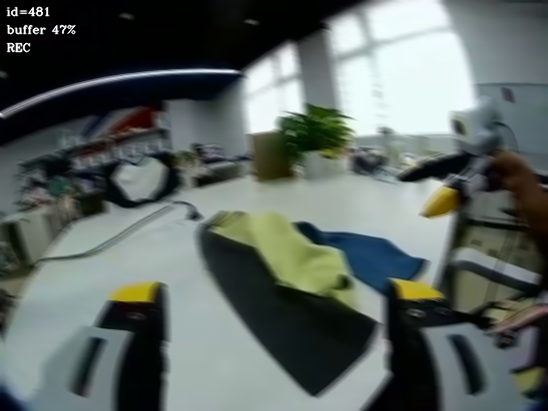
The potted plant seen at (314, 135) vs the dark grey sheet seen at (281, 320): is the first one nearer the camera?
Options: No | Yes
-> No
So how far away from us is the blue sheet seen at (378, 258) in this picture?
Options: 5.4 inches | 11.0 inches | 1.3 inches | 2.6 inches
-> 11.0 inches
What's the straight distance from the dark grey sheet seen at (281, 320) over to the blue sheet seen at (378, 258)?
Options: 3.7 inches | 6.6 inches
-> 6.6 inches
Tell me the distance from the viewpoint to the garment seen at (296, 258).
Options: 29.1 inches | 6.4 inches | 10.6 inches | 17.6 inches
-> 10.6 inches
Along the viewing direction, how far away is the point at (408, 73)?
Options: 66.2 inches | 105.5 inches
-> 66.2 inches
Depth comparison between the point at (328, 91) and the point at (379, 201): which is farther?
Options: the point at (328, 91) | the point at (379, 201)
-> the point at (328, 91)
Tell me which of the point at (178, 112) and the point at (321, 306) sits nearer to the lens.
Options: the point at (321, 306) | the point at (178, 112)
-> the point at (321, 306)
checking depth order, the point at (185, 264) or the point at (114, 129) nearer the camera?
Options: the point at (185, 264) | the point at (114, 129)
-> the point at (185, 264)
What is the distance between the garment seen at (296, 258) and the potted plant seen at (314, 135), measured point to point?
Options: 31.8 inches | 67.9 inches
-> 31.8 inches
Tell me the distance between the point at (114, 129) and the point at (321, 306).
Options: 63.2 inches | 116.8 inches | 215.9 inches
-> 215.9 inches
